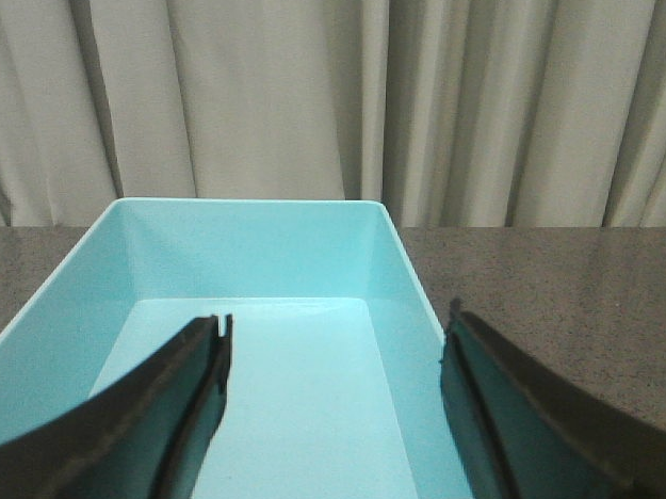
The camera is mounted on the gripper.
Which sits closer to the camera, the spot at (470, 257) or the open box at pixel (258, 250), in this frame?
The closer one is the open box at pixel (258, 250).
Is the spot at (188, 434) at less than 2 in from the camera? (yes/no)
No
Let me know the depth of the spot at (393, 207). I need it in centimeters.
That's 72 cm.
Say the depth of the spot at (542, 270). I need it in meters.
Roughly 0.60 m from the viewpoint.
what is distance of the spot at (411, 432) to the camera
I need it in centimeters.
Maybe 33 cm.
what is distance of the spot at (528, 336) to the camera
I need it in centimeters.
Depth: 48 cm.
